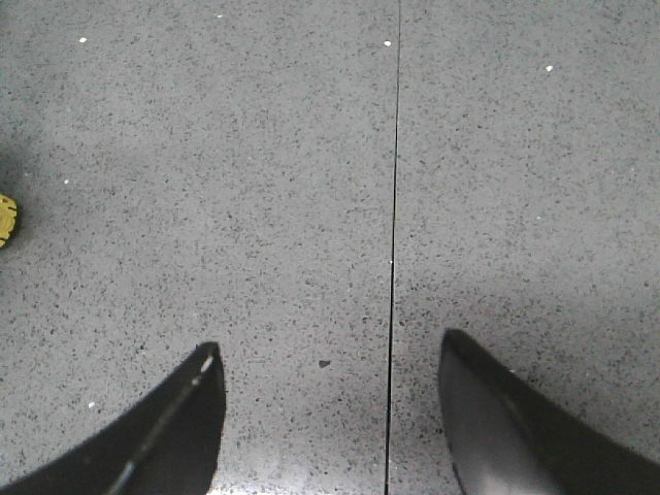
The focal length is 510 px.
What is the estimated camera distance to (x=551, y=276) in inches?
12.82

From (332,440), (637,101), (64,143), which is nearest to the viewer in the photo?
(332,440)

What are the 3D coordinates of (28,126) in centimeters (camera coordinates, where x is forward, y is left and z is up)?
(42.7, 24.9, 9.1)

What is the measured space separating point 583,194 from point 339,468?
0.775ft

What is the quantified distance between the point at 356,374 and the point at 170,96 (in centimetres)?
26.9

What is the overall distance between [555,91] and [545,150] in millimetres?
50

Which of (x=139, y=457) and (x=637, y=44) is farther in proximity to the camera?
(x=637, y=44)

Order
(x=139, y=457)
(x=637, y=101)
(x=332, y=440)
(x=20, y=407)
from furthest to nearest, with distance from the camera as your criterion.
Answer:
(x=637, y=101) > (x=20, y=407) > (x=332, y=440) > (x=139, y=457)

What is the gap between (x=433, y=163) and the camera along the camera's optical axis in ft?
1.201

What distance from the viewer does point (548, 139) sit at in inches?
14.20

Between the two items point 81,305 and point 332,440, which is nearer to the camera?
point 332,440

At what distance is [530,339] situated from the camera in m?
0.313

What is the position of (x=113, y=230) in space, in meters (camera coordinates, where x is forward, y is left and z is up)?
(0.380, 0.158, 0.004)

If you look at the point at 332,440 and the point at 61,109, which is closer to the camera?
the point at 332,440

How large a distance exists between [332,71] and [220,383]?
0.343 metres

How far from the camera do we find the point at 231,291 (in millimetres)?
350

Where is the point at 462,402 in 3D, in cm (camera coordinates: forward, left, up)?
(9.8, -2.6, -3.2)

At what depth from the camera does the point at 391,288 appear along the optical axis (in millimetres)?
338

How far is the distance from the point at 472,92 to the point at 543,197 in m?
0.097

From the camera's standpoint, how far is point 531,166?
1.165 feet

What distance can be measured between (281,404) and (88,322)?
149 millimetres

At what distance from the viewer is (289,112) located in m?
0.398

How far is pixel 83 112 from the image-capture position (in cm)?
42.5
